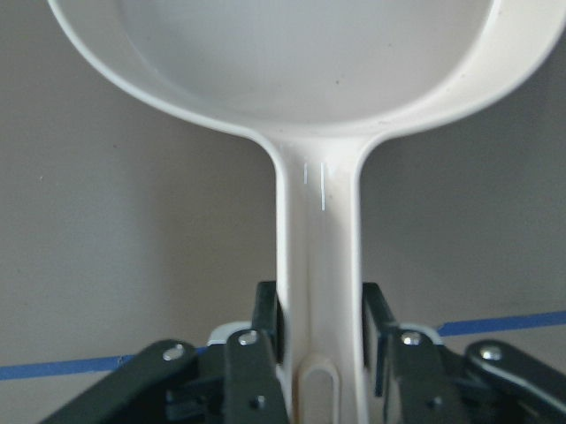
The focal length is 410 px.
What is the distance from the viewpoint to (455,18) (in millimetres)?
216

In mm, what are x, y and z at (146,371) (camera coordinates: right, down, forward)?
(-33, 37, 95)

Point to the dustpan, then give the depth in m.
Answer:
(318, 52), 0.217 m

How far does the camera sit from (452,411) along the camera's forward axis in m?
0.078

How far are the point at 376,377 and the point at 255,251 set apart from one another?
0.133 m

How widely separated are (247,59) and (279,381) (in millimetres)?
174

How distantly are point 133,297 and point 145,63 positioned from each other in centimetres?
13.4

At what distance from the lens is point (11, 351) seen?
0.808 ft

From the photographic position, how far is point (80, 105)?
0.744ft

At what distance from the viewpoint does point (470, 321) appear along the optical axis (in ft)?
0.844

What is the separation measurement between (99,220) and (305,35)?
155mm

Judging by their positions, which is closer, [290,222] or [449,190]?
[290,222]

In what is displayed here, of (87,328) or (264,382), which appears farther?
(87,328)

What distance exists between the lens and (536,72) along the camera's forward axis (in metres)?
0.238

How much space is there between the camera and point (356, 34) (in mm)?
218

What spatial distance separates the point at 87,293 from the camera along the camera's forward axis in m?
0.243

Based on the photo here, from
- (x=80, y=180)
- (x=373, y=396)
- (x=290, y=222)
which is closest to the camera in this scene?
(x=373, y=396)

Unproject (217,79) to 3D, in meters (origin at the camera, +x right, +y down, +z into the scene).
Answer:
(-0.036, -0.069, 0.214)
